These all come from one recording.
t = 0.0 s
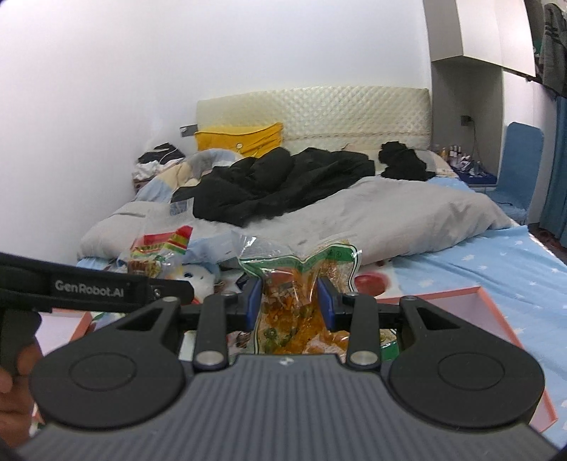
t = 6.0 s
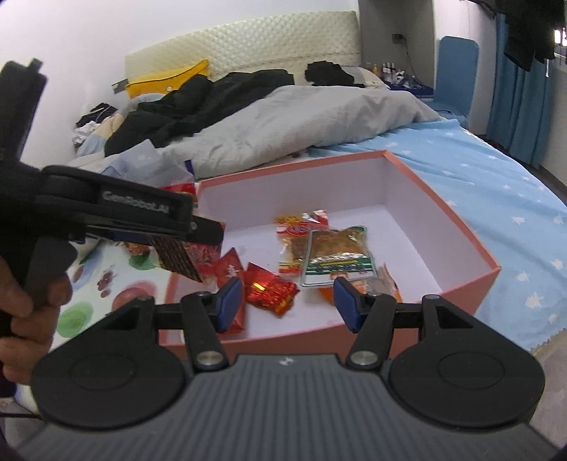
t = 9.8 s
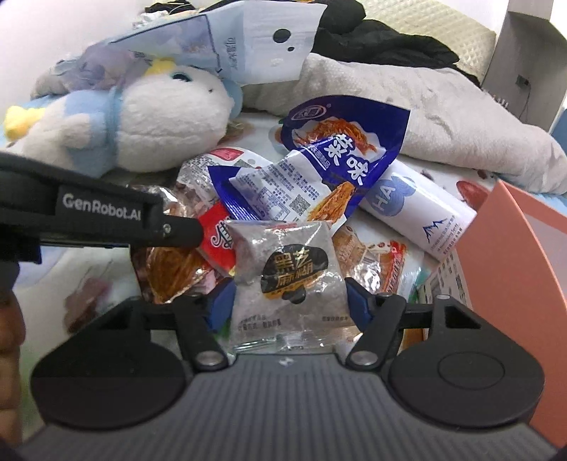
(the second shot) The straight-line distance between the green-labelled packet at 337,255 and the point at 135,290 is 13.8 inches.
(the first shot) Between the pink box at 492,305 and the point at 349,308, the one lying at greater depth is the pink box at 492,305.
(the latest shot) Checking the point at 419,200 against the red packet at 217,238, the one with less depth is the red packet at 217,238.
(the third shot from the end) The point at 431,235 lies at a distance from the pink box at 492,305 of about 13.1 inches.
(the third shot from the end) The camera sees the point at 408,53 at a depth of 61.8 inches.
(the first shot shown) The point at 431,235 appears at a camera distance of 25.2 inches.
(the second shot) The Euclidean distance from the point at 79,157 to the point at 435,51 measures 88.7 inches.
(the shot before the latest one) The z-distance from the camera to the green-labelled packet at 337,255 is 14.8 inches.
